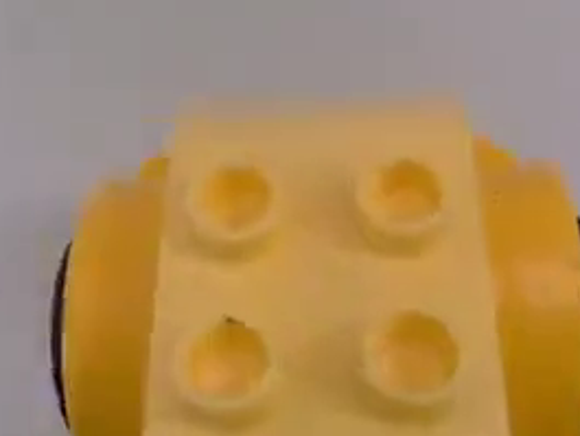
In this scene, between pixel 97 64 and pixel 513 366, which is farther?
pixel 97 64

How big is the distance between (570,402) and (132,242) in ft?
0.163

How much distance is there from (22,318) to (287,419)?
0.218ft

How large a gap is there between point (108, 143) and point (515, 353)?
0.266ft

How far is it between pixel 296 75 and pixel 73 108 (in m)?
0.038

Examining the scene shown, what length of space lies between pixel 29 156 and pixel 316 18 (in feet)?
0.182

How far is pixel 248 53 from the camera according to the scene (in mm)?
151

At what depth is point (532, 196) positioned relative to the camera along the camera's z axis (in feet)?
0.304

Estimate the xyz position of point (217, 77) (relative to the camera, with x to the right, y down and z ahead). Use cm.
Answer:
(-1.2, -2.4, 14.8)

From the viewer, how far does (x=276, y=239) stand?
3.19 inches

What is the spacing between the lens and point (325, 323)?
7.7cm

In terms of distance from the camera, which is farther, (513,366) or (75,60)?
(75,60)

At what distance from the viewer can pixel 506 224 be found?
0.299 ft

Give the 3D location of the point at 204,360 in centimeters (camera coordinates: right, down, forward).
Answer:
(-0.8, 1.3, 7.7)

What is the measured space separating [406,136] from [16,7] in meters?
0.102

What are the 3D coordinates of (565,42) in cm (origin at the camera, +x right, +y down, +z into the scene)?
(4.9, -3.1, 14.8)

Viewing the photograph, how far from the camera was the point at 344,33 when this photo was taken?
0.152 meters

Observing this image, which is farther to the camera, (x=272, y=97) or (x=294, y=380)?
(x=272, y=97)

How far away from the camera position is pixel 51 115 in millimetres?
146

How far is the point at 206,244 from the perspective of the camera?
81 millimetres

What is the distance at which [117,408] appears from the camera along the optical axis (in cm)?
9.2
